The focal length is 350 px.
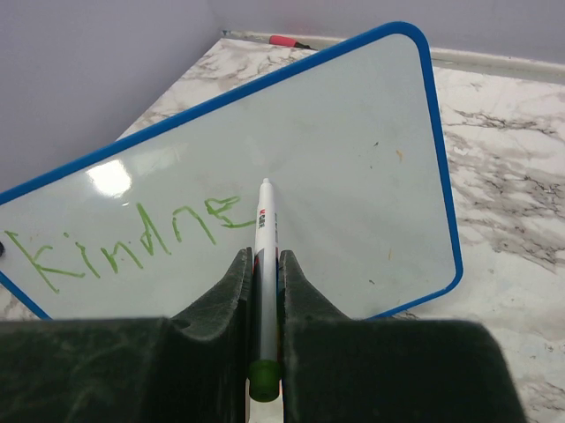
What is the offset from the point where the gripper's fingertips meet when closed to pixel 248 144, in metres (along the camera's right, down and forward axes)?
(-0.016, -0.060, 0.053)

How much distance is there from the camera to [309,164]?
0.694ft

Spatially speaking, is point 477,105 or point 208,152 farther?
point 477,105

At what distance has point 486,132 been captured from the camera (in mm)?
377

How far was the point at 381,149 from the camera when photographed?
0.211 metres

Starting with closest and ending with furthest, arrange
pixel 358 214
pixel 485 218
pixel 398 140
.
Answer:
pixel 398 140 → pixel 358 214 → pixel 485 218

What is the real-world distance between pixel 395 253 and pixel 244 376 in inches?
7.32

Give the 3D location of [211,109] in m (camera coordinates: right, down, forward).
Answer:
(-0.041, -0.058, 0.191)

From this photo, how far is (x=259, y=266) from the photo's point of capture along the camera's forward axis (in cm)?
13.0

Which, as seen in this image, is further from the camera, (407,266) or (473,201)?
(473,201)

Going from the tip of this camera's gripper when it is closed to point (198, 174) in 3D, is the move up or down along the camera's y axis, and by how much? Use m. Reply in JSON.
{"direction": "up", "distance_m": 0.044}

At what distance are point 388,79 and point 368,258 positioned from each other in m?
0.122

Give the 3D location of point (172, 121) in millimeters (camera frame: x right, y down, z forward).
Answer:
(-62, -52, 191)

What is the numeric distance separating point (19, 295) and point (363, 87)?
0.258 meters

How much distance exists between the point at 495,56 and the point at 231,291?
1.621 feet

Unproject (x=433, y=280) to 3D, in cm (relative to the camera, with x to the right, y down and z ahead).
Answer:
(11.5, 5.2, 26.7)

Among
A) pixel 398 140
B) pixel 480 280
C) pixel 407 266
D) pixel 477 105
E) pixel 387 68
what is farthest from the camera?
pixel 477 105

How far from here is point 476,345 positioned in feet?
0.108

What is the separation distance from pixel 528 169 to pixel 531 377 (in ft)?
0.645

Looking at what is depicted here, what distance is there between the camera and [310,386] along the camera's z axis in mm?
31

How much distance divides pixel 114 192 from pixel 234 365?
167 mm

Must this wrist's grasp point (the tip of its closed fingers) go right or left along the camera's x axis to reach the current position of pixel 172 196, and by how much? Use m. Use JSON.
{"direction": "left", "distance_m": 0.063}

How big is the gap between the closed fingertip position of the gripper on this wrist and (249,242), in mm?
86

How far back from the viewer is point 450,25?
1.471 feet

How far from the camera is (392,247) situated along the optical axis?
0.247 metres

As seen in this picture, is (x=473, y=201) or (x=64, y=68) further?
(x=64, y=68)

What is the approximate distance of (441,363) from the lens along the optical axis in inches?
1.25
